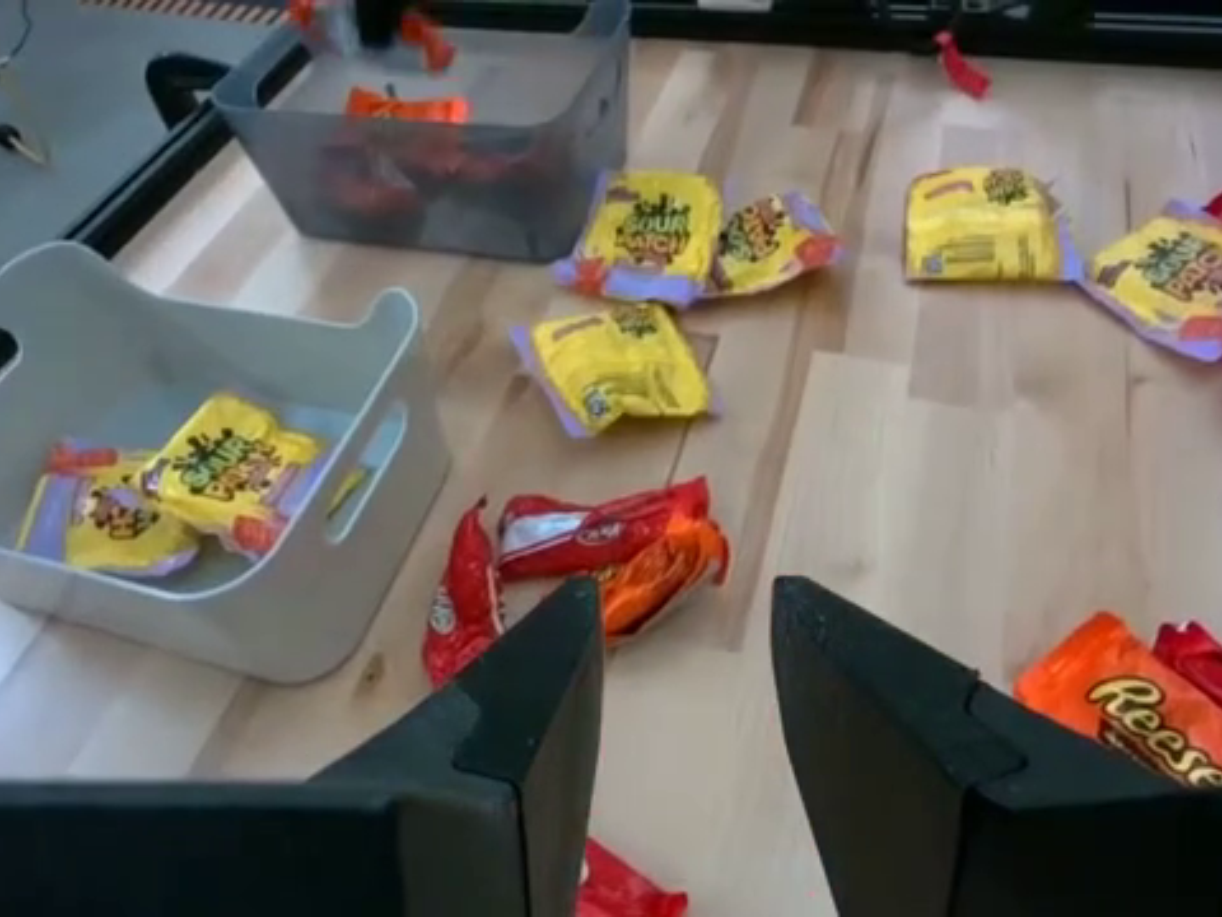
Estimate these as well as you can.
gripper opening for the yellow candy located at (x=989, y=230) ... 7.4 cm
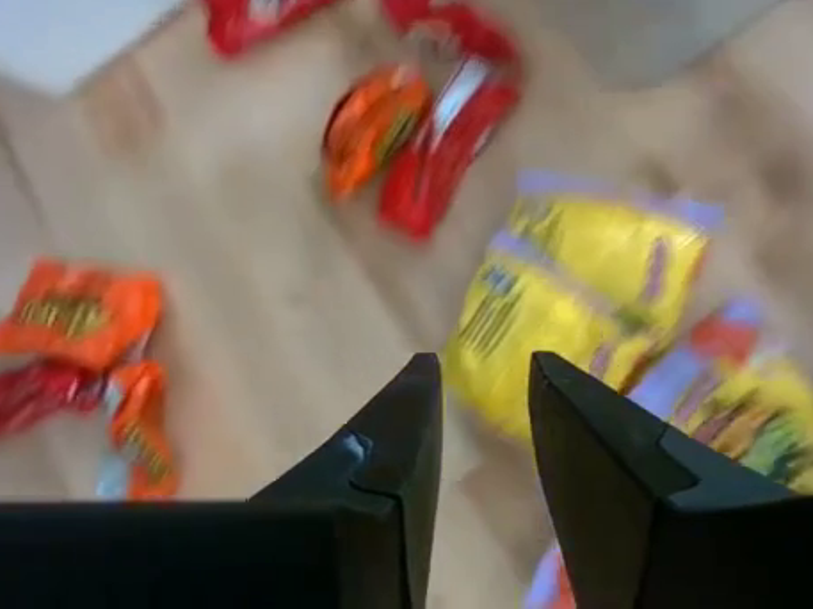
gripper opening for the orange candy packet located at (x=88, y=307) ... 7.0 cm
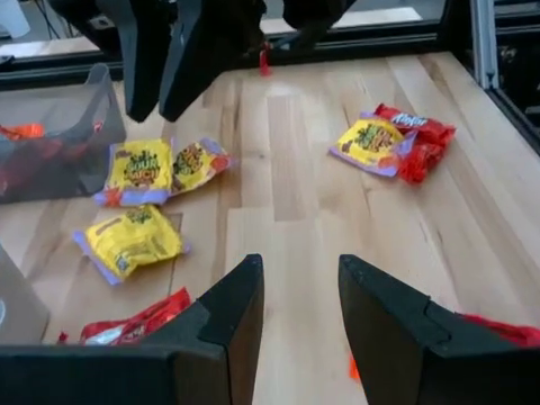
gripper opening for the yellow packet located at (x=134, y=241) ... 7.1 cm
